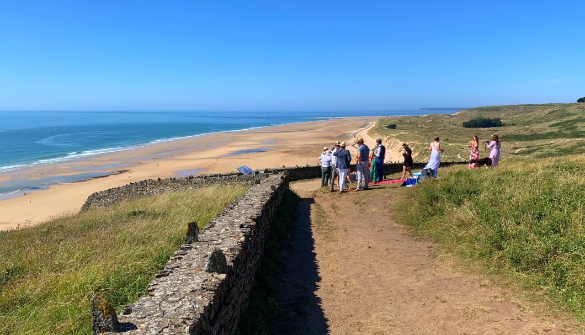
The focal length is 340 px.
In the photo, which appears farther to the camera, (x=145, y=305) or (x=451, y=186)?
(x=451, y=186)

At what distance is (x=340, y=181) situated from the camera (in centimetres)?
1182

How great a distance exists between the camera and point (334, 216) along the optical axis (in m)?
9.89

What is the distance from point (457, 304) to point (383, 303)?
1010 mm

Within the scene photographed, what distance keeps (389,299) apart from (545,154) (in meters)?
23.1

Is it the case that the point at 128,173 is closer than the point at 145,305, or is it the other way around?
the point at 145,305

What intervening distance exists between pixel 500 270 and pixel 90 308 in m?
5.63

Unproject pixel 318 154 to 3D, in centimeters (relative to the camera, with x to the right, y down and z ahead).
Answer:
(278, -144, 3656)

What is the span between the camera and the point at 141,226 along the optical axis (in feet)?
21.7

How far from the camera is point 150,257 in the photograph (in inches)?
197

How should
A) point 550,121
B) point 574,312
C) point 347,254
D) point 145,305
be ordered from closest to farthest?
point 145,305, point 574,312, point 347,254, point 550,121

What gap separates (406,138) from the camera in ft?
122

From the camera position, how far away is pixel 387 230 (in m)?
8.20

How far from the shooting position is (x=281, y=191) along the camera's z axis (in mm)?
10727

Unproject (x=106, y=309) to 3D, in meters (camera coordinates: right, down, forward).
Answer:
(-1.50, 1.15, 2.72)

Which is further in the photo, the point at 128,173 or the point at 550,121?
the point at 550,121

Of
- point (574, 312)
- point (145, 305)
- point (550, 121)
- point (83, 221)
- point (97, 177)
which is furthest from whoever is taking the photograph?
point (550, 121)

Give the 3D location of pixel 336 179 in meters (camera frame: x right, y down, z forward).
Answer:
(2.14, 0.59, 16.42)

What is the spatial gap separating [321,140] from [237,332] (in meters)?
49.0

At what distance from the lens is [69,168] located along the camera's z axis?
102 ft

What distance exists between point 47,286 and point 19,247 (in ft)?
8.18

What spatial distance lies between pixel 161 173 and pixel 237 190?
62.1ft

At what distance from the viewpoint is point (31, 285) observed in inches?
161
